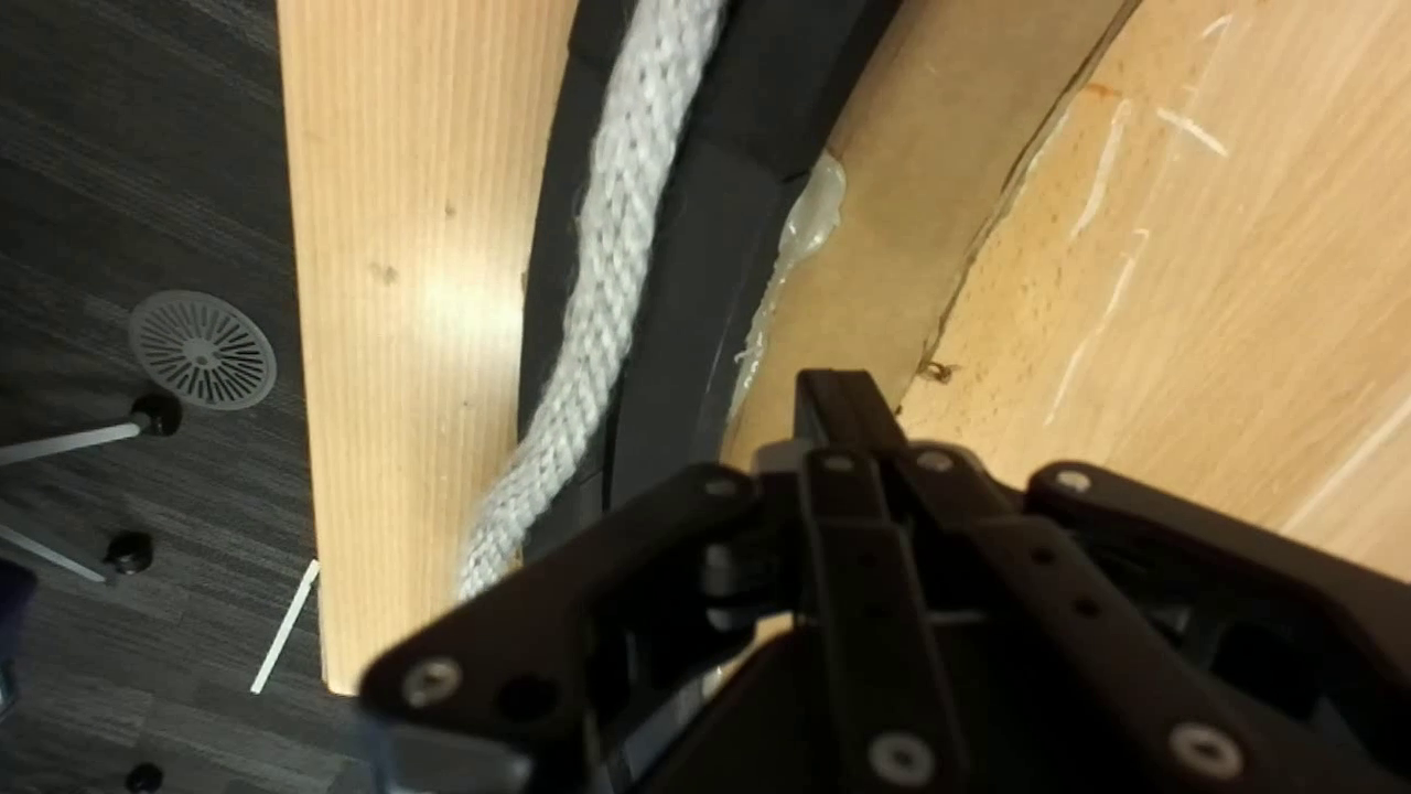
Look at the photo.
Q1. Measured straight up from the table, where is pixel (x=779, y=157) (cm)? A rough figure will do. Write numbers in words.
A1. Seven centimetres

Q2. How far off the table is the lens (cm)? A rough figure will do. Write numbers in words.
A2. Twenty-five centimetres

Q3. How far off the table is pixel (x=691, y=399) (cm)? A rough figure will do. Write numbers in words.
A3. Seven centimetres

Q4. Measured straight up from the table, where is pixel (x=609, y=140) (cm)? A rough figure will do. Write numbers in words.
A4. Six centimetres

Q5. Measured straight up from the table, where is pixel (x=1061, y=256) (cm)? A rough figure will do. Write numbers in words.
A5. Zero centimetres

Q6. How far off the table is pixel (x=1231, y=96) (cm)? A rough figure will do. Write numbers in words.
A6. Zero centimetres

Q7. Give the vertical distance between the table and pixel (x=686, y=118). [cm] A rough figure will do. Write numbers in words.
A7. Six centimetres

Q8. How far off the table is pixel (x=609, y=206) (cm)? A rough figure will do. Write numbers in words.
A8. Six centimetres

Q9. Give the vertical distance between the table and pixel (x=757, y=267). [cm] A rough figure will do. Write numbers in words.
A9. Seven centimetres

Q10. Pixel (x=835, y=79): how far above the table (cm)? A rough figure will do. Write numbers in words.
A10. Seven centimetres

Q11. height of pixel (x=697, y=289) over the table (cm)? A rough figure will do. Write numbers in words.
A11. Seven centimetres

